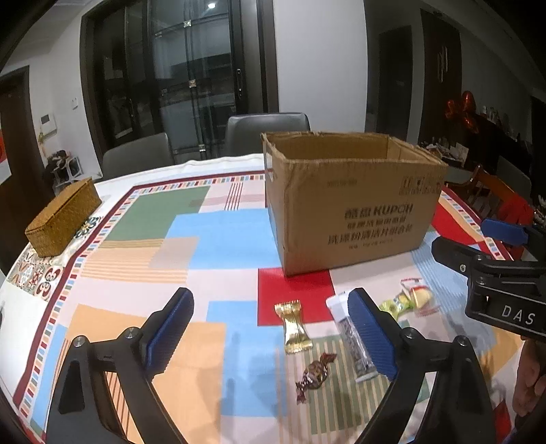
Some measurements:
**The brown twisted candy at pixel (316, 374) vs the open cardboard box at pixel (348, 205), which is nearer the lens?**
the brown twisted candy

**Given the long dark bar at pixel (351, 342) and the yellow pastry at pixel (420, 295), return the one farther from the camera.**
the yellow pastry

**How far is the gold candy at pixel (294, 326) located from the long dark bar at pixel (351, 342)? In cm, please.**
6.4 cm

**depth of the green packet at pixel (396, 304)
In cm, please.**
20.9 cm

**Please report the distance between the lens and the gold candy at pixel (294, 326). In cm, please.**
20.8 cm

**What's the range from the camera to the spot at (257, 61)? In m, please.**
1.035 m

